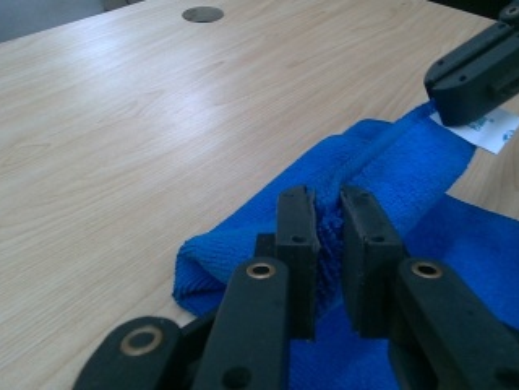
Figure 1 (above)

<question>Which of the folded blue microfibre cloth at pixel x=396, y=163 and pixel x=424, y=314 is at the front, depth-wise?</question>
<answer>Pixel x=424, y=314</answer>
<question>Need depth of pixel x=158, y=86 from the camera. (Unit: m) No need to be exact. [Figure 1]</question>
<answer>Around 0.32 meters</answer>
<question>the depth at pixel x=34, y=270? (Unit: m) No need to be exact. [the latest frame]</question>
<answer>Around 0.20 meters</answer>
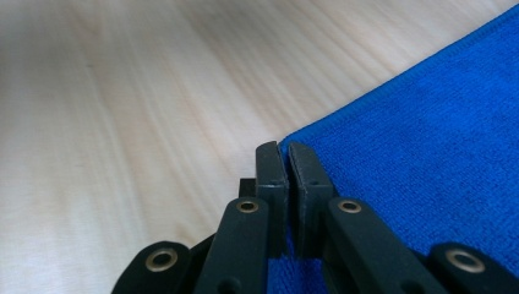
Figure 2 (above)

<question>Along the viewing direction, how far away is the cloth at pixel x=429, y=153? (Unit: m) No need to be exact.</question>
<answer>Around 0.10 meters</answer>
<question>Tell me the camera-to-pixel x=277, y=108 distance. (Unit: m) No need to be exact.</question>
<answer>Around 0.14 meters</answer>
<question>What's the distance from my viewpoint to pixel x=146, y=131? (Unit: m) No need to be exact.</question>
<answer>Around 0.13 meters</answer>
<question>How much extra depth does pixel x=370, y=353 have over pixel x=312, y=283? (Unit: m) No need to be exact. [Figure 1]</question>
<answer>Around 0.07 meters</answer>
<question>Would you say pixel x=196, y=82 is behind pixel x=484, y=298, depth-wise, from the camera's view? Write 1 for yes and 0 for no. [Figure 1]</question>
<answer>1</answer>
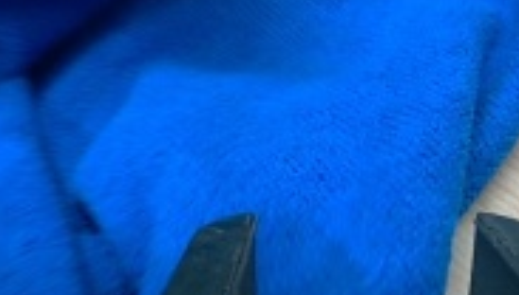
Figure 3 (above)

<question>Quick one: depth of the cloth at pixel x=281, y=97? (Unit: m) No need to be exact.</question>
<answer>Around 0.16 meters</answer>
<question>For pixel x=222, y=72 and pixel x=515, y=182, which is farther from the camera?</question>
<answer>Pixel x=222, y=72</answer>
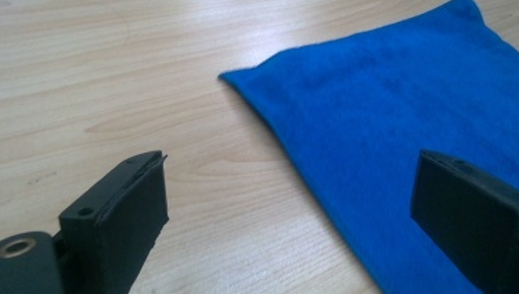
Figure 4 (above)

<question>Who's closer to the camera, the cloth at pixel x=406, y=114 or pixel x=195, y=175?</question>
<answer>Pixel x=195, y=175</answer>
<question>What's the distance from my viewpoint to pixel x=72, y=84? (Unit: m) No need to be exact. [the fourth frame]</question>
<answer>Around 0.21 meters</answer>
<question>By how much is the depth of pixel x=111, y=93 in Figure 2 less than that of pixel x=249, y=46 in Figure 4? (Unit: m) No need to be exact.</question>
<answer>0.12 meters</answer>
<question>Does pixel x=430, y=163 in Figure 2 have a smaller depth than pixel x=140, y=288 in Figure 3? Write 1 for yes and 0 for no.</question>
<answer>1</answer>
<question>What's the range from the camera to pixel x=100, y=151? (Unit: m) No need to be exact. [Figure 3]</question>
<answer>Around 0.17 meters</answer>
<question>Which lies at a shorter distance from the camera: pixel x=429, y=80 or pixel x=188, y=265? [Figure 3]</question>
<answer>Pixel x=188, y=265</answer>
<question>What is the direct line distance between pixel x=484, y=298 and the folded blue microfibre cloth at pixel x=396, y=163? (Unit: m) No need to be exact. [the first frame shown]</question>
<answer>Around 0.10 meters</answer>
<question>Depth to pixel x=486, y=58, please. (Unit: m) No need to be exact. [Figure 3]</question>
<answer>Around 0.15 meters</answer>
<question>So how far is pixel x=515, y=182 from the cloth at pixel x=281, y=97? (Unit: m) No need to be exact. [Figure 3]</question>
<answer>Around 0.06 meters</answer>
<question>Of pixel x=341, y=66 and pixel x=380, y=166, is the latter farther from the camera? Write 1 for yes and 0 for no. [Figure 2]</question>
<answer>0</answer>
